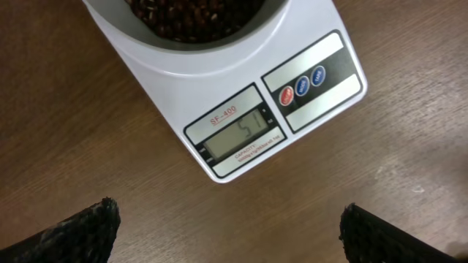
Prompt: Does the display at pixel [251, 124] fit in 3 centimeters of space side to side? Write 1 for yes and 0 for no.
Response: 1

